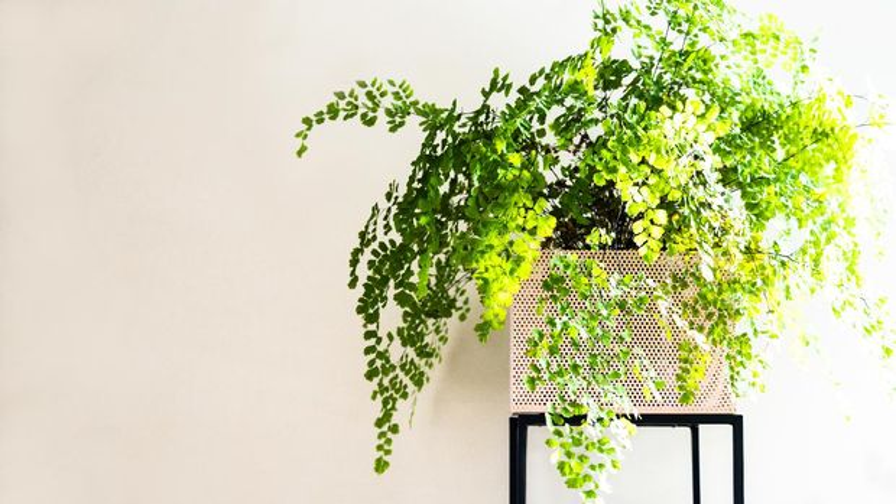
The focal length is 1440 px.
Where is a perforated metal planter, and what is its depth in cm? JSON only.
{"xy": [640, 340], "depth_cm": 163.9}
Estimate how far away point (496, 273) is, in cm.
152.3
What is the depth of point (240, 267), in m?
2.035
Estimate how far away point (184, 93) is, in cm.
208.1
